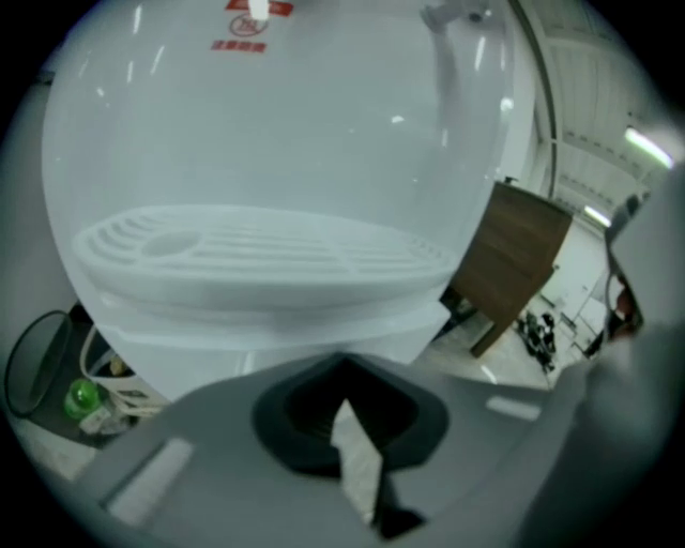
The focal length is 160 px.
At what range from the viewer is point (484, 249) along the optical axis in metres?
0.578

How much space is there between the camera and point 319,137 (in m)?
0.067

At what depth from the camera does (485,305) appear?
575mm

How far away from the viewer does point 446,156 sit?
3.95 inches

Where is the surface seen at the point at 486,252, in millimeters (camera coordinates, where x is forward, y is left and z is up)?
(570, -625, 96)

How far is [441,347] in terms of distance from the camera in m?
0.625

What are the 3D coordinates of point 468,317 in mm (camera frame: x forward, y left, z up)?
(880, -808, -283)

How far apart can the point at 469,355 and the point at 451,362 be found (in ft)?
0.516

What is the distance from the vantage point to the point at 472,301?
63.1 centimetres

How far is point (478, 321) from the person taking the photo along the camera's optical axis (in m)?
0.874

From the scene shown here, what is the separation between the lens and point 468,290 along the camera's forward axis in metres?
0.652

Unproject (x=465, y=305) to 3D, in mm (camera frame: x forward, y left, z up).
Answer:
(987, -866, -227)

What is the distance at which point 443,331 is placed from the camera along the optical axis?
28.17 inches
